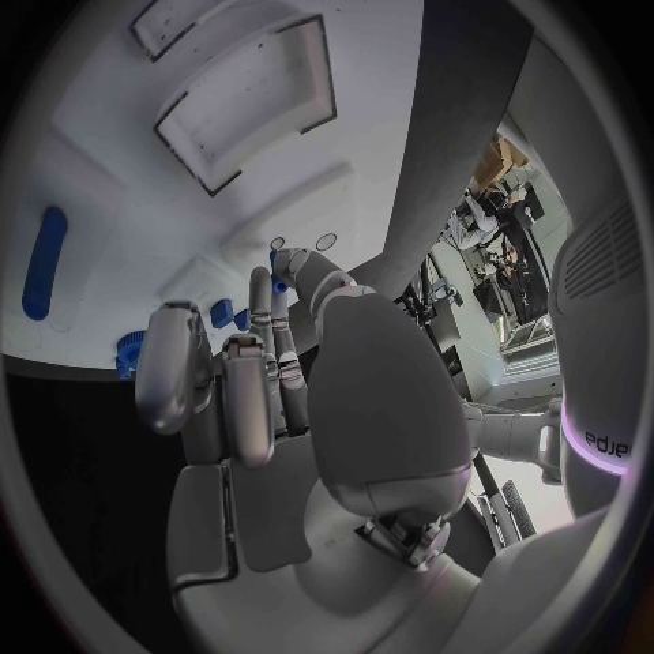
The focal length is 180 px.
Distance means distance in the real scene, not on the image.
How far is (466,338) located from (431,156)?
338.6 cm

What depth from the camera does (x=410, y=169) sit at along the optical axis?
0.463 feet

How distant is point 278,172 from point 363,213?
0.316ft

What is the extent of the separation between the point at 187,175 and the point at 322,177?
8.5 cm

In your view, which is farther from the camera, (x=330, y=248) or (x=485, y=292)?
(x=485, y=292)

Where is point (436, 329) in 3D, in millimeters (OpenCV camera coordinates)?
(962, 17, 1384)

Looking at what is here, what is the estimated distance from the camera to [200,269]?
4.80 inches

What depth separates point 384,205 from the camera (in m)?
0.167

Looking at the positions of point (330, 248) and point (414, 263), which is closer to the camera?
point (330, 248)

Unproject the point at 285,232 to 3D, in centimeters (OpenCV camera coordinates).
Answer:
(-3.0, -5.9, 13.3)

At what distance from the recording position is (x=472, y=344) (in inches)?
99.49

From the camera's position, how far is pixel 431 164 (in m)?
0.141

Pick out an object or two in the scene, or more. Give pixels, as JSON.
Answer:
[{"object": "long blue peg", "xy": [42, 258]}]

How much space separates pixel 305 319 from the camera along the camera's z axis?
373 mm

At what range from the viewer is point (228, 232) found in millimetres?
113

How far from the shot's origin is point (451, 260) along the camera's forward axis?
2.621m

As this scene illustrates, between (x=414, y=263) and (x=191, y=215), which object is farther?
(x=414, y=263)

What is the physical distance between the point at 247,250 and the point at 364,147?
105mm
